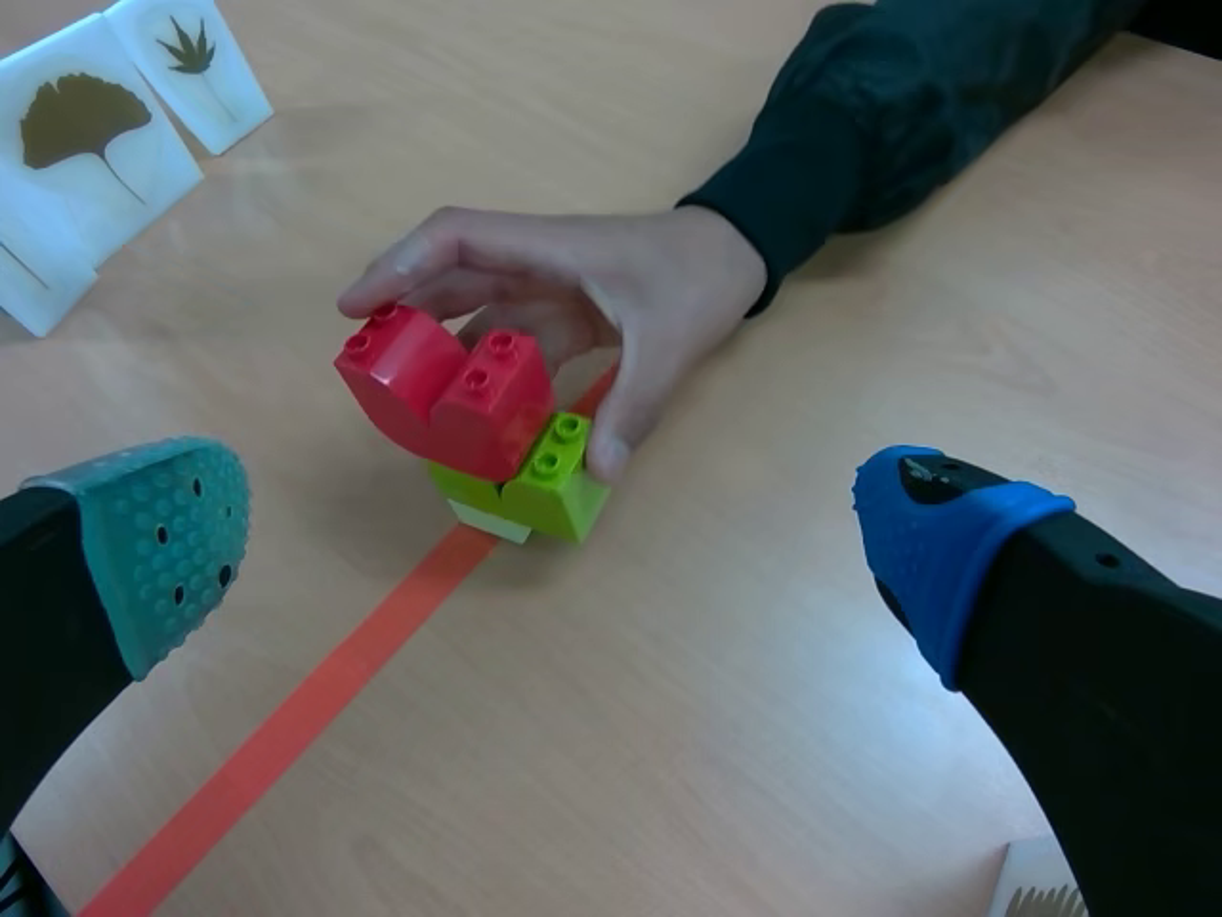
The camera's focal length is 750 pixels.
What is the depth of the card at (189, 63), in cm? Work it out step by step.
True size ≈ 5.4 cm
Opposite edges: (154, 87), (232, 35)
Size in the image = √((232 − 154)² + (87 − 35)²) = 94 px
Distance from the camera = focal length × true size ÷ size in the image = 750 × 5.4 ÷ 94 = 43.1 cm
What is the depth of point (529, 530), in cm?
31.0
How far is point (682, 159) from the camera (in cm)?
42.9
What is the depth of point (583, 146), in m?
0.438
